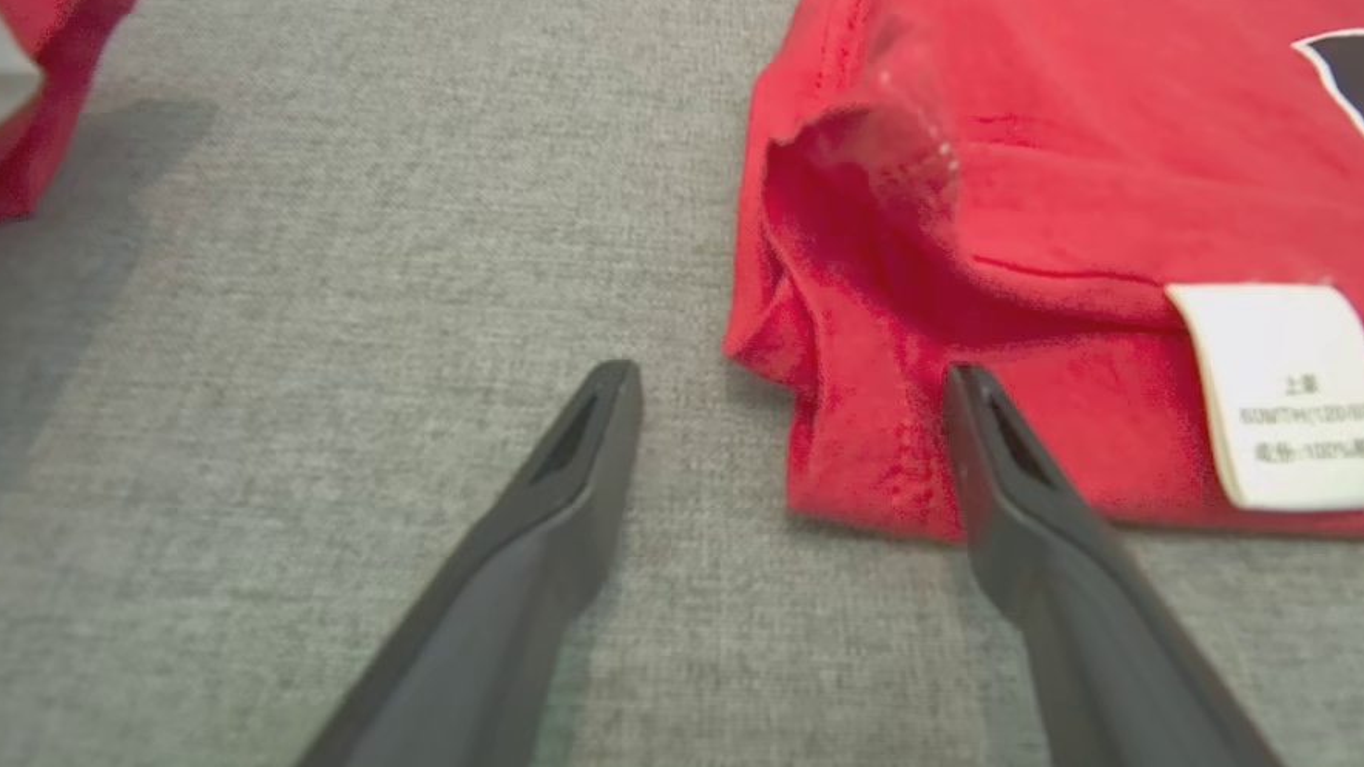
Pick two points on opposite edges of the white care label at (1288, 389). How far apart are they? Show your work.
Actual size ~ 3.1 cm
Endpoints: (1259, 284), (1322, 509)
Size in the image = sqrt((1322 - 1259)**2 + (509 - 284)**2) = 234 px
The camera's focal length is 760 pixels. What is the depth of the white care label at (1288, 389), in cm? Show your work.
Distance from the camera = focal length * actual size / size in the image = 760 * 3.1 / 234 = 10.1 cm
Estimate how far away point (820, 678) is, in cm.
8.9
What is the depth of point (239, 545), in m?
0.091
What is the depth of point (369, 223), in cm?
12.2
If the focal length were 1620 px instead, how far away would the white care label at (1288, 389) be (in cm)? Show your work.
Distance from the camera = focal length * actual size / size in the image = 1620 * 3.1 / 234 = 21.5 cm
